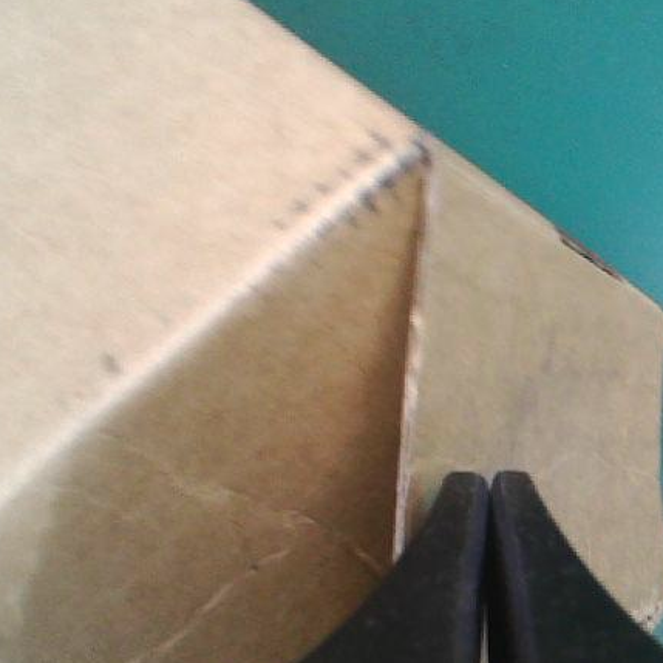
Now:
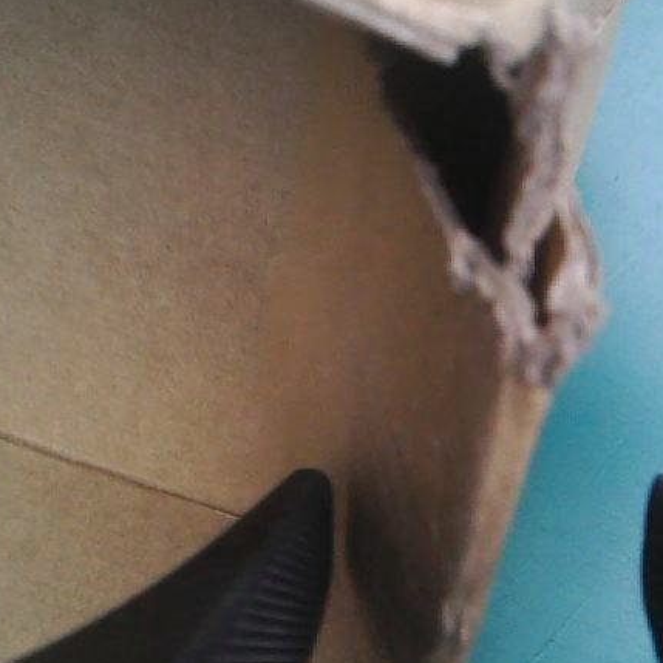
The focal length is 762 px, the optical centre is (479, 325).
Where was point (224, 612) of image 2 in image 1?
on the gripper
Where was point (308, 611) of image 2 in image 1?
on the gripper
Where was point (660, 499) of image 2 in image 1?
on the gripper
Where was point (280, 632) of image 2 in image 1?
on the gripper
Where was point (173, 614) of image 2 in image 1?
on the gripper
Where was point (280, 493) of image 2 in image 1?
on the gripper
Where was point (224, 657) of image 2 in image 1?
on the gripper
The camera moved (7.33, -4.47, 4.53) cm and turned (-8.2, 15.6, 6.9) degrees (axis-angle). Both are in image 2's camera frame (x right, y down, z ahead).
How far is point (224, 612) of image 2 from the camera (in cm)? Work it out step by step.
In image 1: it moves with the camera, so can't triangulate
Depth ≈ 7.9 cm
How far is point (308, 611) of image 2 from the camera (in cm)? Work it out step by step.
In image 1: it moves with the camera, so can't triangulate
Depth ≈ 10.9 cm
